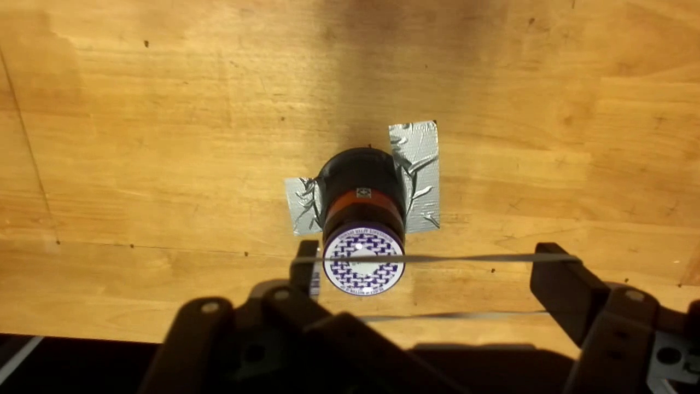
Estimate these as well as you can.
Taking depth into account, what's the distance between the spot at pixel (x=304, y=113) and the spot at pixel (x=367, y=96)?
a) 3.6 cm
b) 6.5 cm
b) 6.5 cm
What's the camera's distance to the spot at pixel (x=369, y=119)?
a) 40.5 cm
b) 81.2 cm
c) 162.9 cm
a) 40.5 cm
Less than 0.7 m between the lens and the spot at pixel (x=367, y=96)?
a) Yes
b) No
a) Yes
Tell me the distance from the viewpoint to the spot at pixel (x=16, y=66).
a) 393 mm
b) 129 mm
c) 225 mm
a) 393 mm
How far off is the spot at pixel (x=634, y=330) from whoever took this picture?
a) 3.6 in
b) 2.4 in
a) 3.6 in
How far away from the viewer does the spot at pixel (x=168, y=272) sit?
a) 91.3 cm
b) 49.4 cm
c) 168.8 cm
b) 49.4 cm
